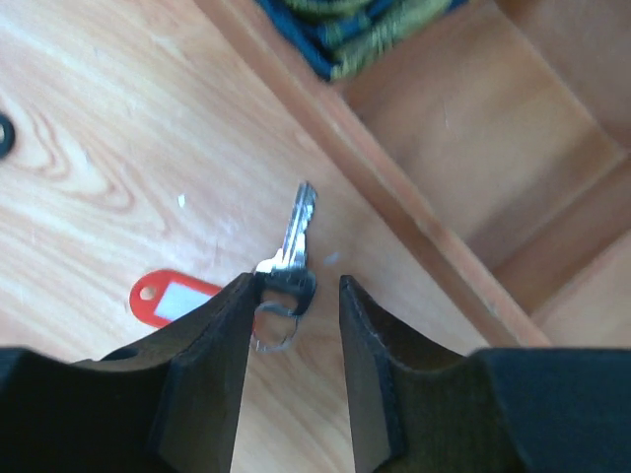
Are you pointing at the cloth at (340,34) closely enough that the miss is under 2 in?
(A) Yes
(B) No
(B)

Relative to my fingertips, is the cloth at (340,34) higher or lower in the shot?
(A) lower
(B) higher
(B)

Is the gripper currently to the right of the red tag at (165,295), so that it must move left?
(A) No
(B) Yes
(B)

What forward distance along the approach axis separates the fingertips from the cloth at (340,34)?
2.2 cm

